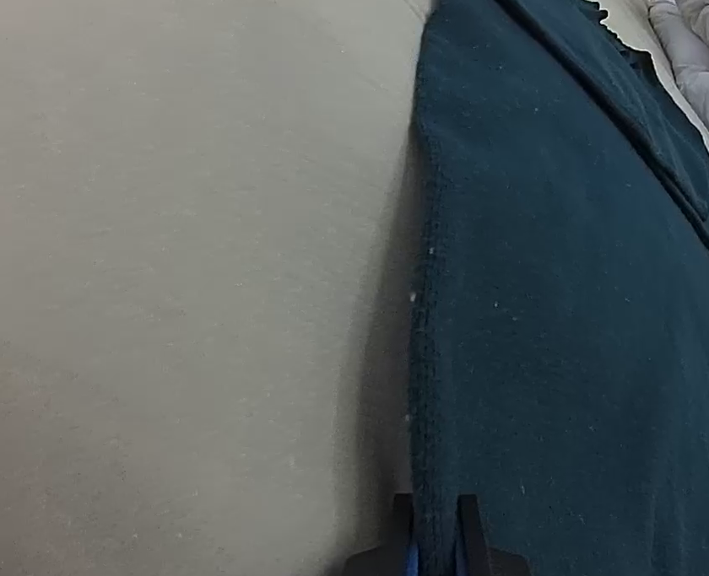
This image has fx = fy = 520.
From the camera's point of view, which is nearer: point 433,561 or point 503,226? Point 433,561 is closer to the camera.
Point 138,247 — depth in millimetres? It's about 117 millimetres away.
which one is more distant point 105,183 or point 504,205 It would be point 504,205.
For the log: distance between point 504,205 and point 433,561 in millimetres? ~132 millimetres
